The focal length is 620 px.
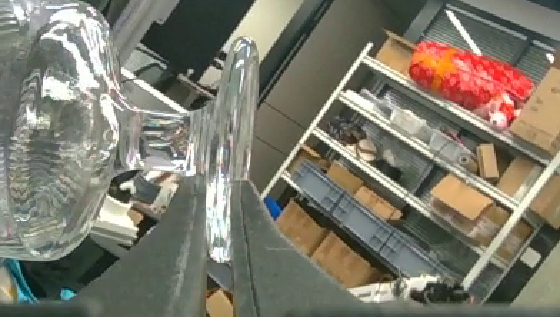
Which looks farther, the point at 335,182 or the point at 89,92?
the point at 335,182

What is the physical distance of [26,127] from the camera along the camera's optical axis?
124 millimetres

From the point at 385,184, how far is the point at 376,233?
34.5 centimetres

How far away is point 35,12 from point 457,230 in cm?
403.4

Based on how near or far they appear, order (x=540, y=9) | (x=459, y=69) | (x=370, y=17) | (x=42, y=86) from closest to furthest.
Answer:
(x=42, y=86), (x=459, y=69), (x=540, y=9), (x=370, y=17)

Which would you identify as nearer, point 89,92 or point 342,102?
point 89,92

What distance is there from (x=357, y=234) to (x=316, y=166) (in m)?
0.658

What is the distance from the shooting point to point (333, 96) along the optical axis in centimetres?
468.4

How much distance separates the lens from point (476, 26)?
185.09 inches

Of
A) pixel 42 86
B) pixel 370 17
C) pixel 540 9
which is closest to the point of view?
pixel 42 86

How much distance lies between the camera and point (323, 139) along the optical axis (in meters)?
4.638

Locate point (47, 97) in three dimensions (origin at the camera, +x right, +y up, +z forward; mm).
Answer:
(-50, 13, 127)

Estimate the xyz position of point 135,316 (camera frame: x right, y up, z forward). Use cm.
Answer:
(-1.7, -1.8, 7.1)

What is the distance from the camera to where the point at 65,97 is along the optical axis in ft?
0.425

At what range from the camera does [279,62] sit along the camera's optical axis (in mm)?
5411

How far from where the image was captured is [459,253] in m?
3.981

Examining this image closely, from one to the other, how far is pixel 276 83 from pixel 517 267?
2458 millimetres

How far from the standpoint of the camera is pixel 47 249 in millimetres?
137

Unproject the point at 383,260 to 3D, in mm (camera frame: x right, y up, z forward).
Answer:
(656, -650, 4085)

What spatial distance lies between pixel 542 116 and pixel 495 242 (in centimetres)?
82.4

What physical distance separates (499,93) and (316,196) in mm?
1419

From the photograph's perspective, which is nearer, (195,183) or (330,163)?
(195,183)

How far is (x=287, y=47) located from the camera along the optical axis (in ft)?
17.703
